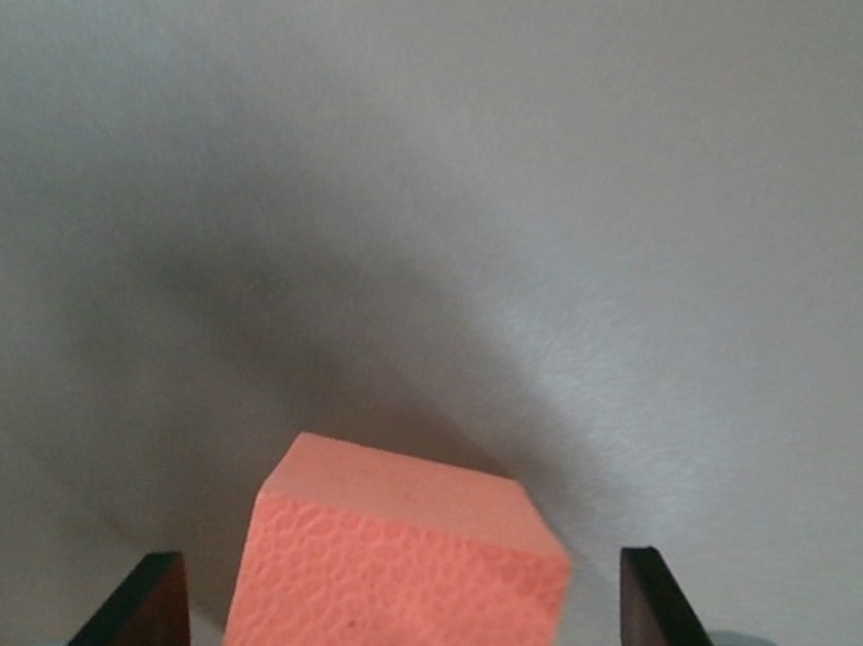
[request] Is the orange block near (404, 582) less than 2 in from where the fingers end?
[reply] Yes.
